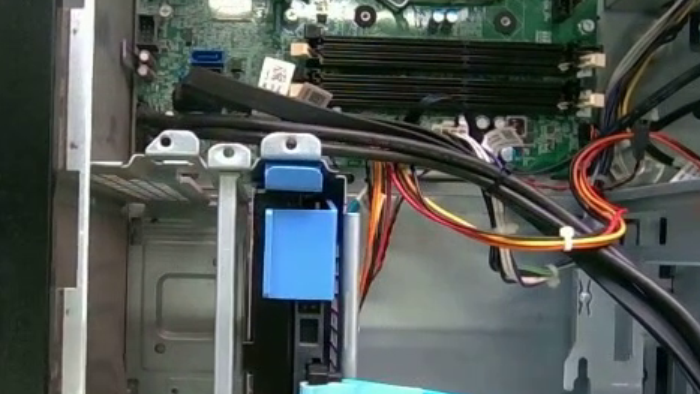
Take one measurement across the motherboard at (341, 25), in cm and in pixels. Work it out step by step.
Physical span ≈ 24.2 cm
Edges: (137, 24), (597, 28)
Span in pixels = √((597 - 137)² + (28 - 24)²) = 460 px
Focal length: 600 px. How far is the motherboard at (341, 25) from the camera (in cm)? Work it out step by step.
Distance = focal length × physical span / span in pixels = 600 × 24.2 / 460 = 31.6 cm
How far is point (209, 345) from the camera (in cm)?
32.4
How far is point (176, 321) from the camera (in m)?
0.324
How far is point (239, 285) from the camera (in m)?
0.178
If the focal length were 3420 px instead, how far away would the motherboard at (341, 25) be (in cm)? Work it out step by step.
Distance = focal length × physical span / span in pixels = 3420 × 24.2 / 460 = 179.9 cm
